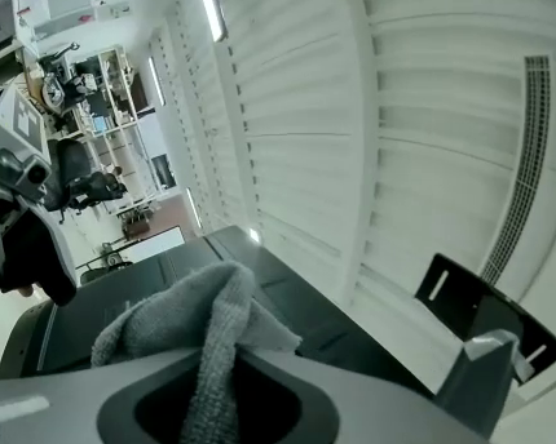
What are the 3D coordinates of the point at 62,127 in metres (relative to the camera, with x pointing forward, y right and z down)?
(2.214, -3.981, -2.101)

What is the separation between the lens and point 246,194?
2910 millimetres

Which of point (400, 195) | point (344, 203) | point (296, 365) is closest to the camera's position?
point (296, 365)

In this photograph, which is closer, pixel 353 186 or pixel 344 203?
pixel 353 186

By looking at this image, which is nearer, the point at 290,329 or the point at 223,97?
the point at 290,329

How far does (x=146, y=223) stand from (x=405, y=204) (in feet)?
17.75

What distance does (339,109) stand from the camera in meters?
1.44

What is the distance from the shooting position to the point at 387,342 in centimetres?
172.4

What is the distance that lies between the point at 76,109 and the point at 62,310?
4440 mm

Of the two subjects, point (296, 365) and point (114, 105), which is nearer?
point (296, 365)

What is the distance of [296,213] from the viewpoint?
92.13 inches

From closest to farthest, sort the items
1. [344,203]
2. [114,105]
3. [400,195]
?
[400,195] < [344,203] < [114,105]

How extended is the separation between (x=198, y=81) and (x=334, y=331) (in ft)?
13.40

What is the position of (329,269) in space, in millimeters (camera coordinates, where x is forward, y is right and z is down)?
(2161, 575, 508)

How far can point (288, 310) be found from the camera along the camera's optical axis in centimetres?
32.0

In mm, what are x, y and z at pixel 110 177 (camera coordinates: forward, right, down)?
(2112, -2305, -721)

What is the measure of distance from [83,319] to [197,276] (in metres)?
0.43

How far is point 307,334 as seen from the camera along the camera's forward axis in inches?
10.88

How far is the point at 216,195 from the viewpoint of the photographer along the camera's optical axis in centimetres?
417.7

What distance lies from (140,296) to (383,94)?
64.50 inches

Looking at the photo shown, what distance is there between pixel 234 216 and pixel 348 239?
2.66m

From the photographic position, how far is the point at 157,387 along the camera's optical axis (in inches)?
1.77

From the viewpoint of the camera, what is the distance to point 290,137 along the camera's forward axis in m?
1.99
